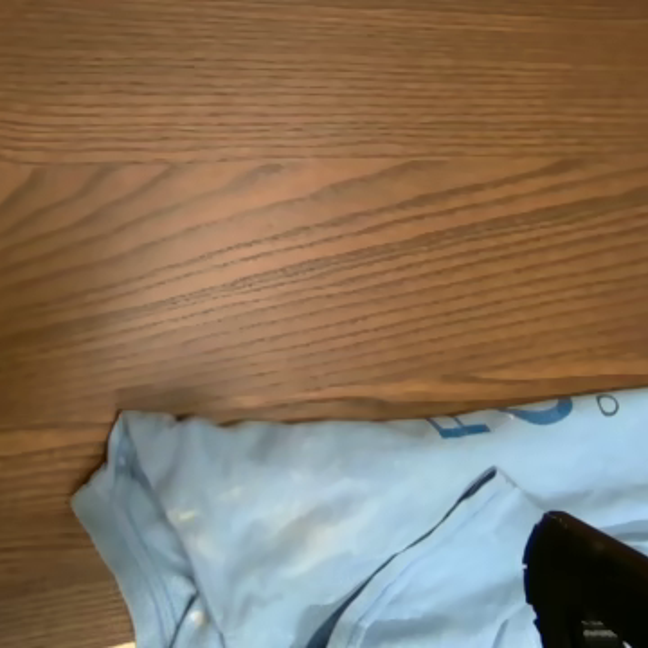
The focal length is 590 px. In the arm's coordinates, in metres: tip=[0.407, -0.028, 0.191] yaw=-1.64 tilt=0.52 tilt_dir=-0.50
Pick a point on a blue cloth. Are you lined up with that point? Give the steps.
Blue cloth: pixel (306, 533)
Going straight down, the gripper lands at: (159, 397)
Error right in the picture ≈ 0.070 m
Error up in the picture ≈ -0.065 m
Picture right, in the arm's axes = (cos(yaw), sin(yaw)) = (cos(-1.64), sin(-1.64)) = (-0.069, -0.998)
Picture up, in the arm's axes = (-sin(yaw), cos(yaw)) = (0.998, -0.069)
Move = error right × picture right + error up × picture up = 0.070 × (-0.069, -0.998) + (-0.065) × (0.998, -0.069) = (-0.070, -0.065) m
Target = tip + move = (0.407, -0.028) + (-0.070, -0.065) = (0.337, -0.093) m
Length of the move = √((-0.070)² + (-0.065)²) = 0.096 m
Lined up (within 0.02 m)? 0.096 ≥ 0.02, so no
